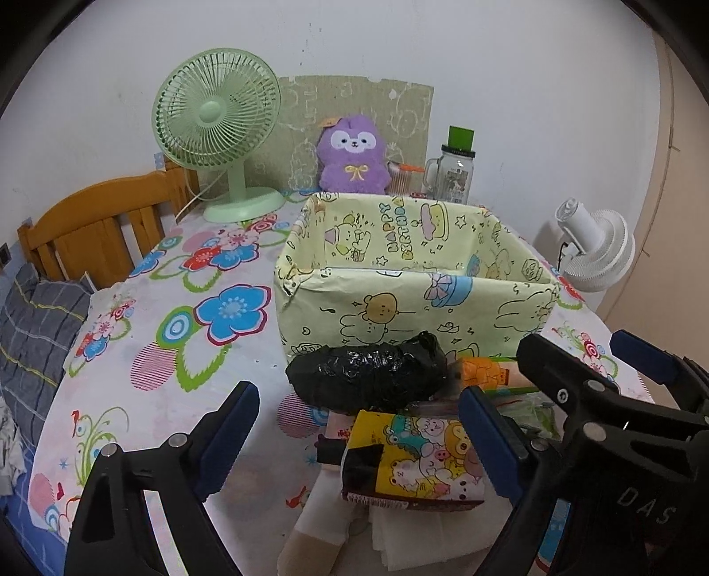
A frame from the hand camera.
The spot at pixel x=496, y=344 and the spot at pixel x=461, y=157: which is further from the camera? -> spot at pixel x=461, y=157
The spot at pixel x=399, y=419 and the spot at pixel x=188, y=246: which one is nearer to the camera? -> spot at pixel x=399, y=419
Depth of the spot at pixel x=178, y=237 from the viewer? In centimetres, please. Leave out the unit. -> 40.1
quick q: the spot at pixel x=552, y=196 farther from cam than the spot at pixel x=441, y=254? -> Yep
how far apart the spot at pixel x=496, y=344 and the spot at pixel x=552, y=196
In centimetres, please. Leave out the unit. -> 78.5
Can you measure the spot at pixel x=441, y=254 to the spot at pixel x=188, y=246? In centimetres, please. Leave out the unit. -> 38.2
